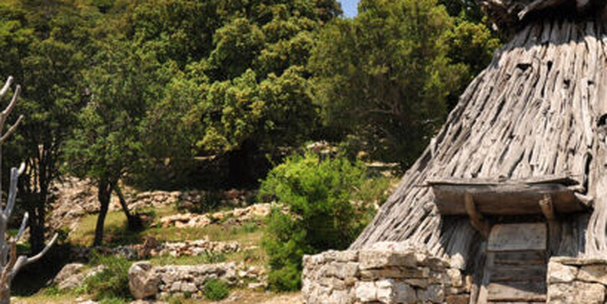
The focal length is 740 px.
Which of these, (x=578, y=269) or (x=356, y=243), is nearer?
(x=578, y=269)

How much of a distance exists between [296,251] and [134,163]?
10428 mm

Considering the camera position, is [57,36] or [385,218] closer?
[385,218]

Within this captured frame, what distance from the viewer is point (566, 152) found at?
11.9 metres

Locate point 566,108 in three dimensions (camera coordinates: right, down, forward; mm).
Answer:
(4619, -764, 12743)

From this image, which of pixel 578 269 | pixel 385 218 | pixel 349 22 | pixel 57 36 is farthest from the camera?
pixel 57 36

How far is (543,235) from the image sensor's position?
11.6m

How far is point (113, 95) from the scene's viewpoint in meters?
28.5

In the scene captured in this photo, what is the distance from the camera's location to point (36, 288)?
25.2 meters

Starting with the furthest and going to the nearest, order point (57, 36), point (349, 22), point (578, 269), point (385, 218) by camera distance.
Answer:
point (57, 36) → point (349, 22) → point (385, 218) → point (578, 269)

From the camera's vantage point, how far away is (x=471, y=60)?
30.1m

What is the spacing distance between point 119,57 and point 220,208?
7.40 metres

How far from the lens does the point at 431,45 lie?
2685 cm

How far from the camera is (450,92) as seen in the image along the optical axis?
28021 mm

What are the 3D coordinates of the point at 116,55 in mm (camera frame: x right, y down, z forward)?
(-7197, -3717, 29749)

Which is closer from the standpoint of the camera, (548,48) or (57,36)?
(548,48)

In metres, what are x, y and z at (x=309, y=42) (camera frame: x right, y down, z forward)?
(0.30, -4.95, 33.88)

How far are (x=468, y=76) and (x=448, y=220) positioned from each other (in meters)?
17.3

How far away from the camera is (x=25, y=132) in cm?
2832

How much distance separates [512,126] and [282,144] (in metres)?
21.6

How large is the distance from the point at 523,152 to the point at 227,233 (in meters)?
16.3

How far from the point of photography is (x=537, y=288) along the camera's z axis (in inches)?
444

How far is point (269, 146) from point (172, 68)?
5685 millimetres
